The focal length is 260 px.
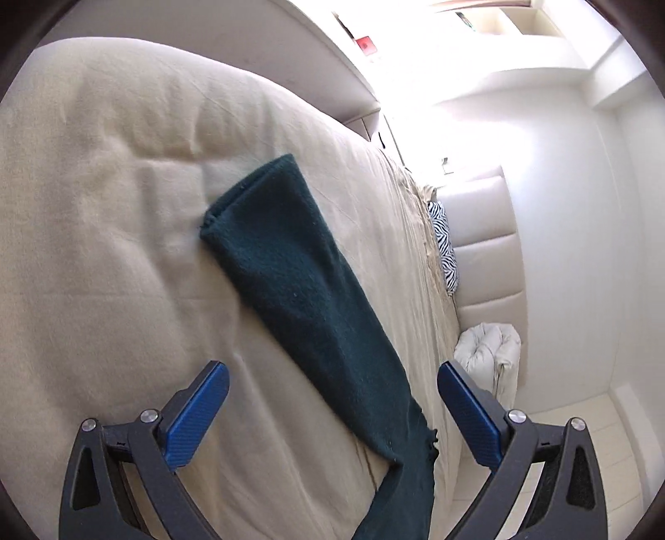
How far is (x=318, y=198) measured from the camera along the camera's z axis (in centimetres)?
23.8

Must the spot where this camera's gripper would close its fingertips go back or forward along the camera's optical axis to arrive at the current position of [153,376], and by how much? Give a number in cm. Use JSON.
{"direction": "back", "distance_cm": 4.4}

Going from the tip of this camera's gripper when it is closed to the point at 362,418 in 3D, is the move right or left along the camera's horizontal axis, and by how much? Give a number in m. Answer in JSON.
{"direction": "right", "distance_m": 0.028}

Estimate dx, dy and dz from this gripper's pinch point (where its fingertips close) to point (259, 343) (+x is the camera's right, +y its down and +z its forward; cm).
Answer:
(-4.4, -0.1, 1.7)

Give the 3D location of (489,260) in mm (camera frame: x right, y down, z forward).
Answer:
(1164, -207, 1636)

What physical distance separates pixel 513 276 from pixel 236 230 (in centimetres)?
205.4

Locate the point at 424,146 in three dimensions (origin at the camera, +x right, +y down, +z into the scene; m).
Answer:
(0.758, -1.179, 1.781)

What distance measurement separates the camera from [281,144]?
0.199 m

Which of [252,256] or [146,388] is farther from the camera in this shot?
[252,256]

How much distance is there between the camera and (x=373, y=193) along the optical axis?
414 millimetres

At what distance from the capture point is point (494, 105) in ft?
4.623

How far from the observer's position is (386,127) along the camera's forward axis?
1.487 meters

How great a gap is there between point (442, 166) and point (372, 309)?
78.32 inches

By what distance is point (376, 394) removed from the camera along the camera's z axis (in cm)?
26.4

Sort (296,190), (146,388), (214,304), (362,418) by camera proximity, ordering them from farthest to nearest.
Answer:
(362,418) → (296,190) → (214,304) → (146,388)

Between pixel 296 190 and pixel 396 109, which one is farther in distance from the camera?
pixel 396 109

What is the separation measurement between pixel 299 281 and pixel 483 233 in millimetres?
1891

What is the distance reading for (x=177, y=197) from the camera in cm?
11.1

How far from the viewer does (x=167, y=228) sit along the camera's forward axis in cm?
10.4

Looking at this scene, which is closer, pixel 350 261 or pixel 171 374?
pixel 171 374

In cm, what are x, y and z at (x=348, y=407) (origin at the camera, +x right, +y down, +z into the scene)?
(1.4, 10.6, 20.7)

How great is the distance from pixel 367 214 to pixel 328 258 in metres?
0.187

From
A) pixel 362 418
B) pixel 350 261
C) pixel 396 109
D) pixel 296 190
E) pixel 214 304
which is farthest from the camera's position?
pixel 396 109

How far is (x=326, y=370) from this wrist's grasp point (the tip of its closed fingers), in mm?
63

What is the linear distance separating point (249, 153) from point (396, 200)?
1.576ft

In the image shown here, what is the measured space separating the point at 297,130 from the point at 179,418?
26.4 cm

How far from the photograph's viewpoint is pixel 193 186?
120mm
